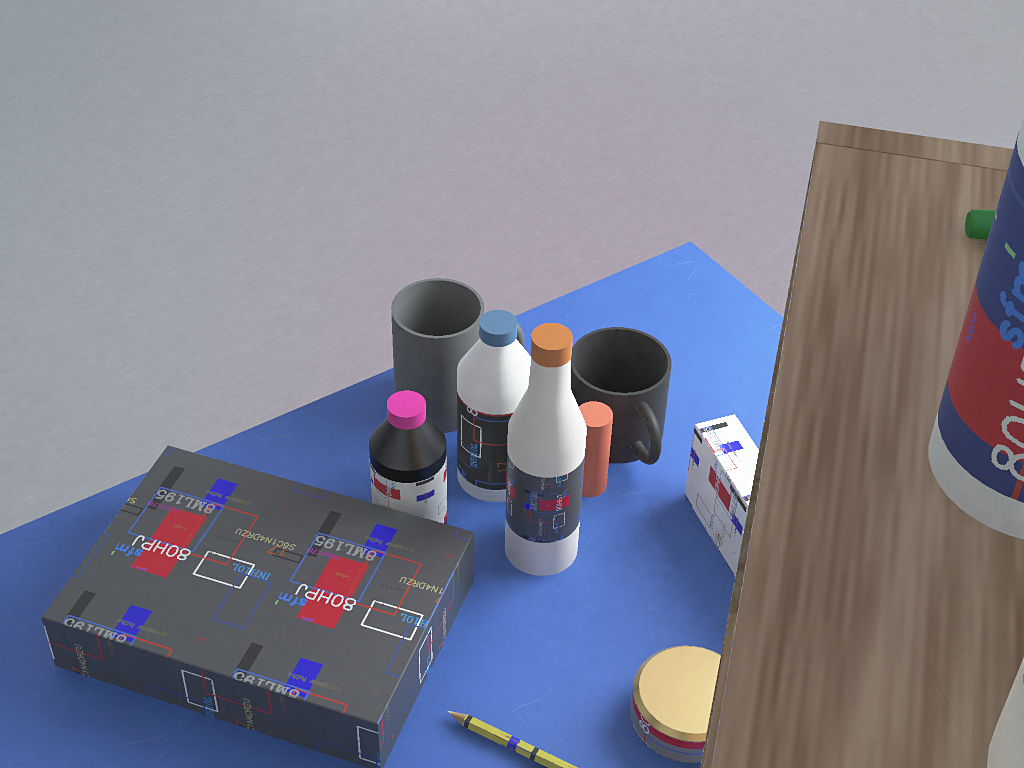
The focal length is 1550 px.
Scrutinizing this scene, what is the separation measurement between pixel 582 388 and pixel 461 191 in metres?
1.493

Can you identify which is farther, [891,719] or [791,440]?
[791,440]

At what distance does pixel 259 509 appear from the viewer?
1220 millimetres

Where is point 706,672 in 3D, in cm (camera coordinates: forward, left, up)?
(114.4, -14.4, -21.3)

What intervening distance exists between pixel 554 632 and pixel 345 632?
0.174 meters

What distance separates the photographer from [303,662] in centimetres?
111.3

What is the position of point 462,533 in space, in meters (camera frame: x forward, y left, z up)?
(1.206, 0.038, -0.116)

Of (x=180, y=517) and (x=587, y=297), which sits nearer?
(x=180, y=517)

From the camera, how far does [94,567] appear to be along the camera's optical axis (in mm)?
1173

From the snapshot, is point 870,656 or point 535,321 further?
point 535,321

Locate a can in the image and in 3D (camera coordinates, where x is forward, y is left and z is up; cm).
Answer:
(675,701), at (112.5, -11.9, -23.0)

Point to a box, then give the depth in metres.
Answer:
(265, 604), 1.151 metres

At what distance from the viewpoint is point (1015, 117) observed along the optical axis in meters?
2.967

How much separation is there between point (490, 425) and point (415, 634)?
0.197 m

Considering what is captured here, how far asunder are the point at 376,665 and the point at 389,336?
4.540 feet

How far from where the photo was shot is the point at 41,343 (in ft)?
7.987

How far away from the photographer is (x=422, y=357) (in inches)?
51.65

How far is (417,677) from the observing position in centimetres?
115.0

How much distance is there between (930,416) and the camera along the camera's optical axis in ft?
1.673
